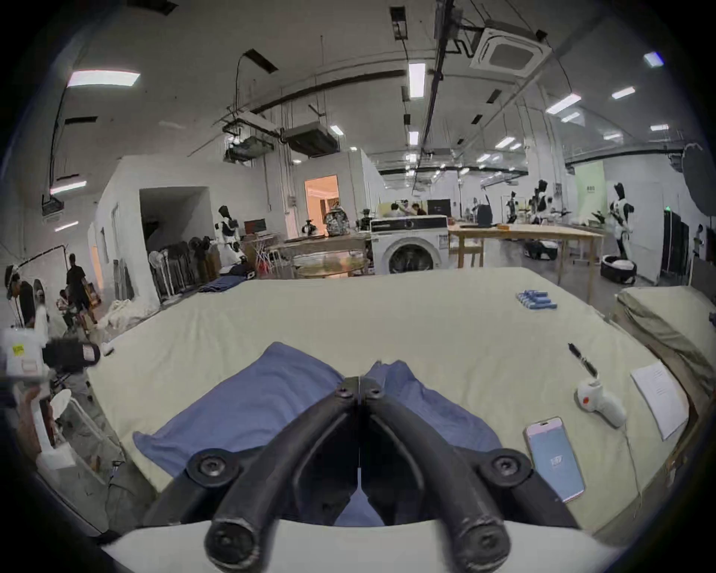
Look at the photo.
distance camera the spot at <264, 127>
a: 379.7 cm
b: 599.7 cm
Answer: a
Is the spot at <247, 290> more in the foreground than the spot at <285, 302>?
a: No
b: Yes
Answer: a
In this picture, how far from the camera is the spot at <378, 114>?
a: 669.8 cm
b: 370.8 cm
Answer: a
